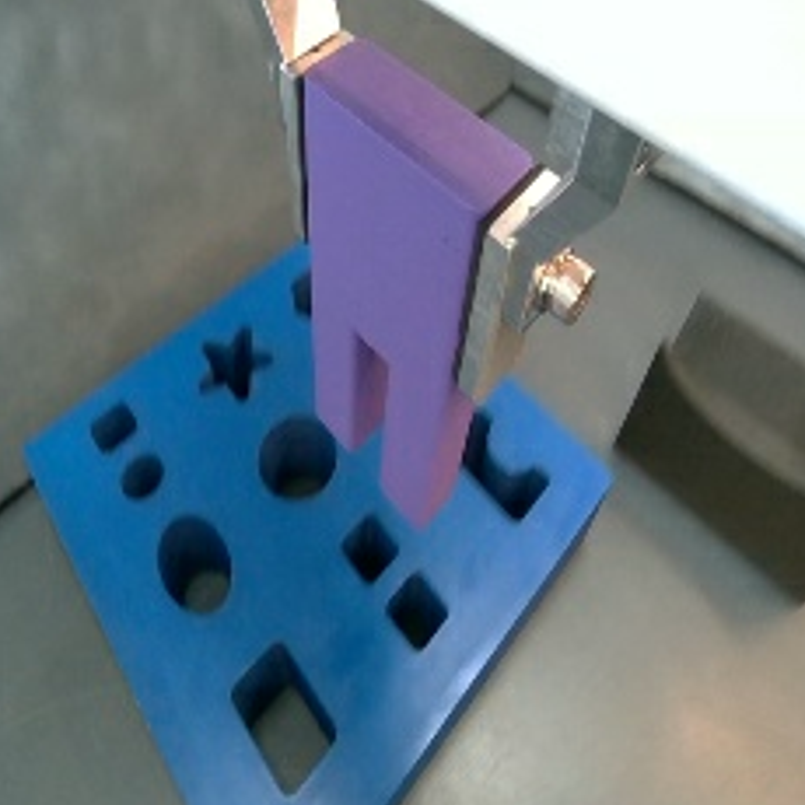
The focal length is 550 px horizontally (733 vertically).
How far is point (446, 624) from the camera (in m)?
0.25
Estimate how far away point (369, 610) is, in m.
0.25
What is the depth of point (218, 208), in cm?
40.1
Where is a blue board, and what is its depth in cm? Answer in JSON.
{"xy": [292, 649], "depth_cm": 24.5}
